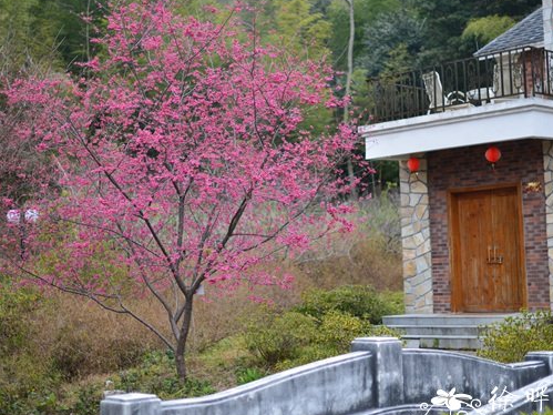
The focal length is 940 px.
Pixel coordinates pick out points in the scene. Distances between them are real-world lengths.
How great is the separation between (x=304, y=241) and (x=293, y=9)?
71.5 ft

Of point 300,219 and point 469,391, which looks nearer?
point 469,391

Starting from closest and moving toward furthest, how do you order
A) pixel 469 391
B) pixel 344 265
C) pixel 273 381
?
1. pixel 273 381
2. pixel 469 391
3. pixel 344 265

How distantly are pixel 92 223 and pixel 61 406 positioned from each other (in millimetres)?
2221

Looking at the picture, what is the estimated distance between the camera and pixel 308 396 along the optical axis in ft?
22.0

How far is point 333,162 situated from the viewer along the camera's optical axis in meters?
10.8

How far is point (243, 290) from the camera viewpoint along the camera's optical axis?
14811mm

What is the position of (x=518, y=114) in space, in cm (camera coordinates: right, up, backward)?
(308, 118, -1199)

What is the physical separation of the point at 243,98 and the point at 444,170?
168 inches

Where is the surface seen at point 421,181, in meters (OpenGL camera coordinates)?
(2.12, 0.38, -13.73)

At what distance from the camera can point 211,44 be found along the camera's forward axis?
33.9 ft

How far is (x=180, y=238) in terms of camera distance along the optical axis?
389 inches

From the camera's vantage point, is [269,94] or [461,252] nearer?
[269,94]

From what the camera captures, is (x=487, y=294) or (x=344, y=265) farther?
(x=344, y=265)

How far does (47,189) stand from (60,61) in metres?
9.97

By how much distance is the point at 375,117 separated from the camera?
13836mm

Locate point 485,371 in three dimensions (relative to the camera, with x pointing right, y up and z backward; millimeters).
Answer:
(1760, -1373, -7926)

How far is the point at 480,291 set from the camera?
13210 mm

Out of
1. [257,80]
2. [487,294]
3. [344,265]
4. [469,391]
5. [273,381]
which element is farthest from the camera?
[344,265]

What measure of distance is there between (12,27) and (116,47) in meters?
11.5

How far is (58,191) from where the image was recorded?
14987mm

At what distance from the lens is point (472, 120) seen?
40.8 ft

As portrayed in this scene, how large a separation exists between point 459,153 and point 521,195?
3.69 feet
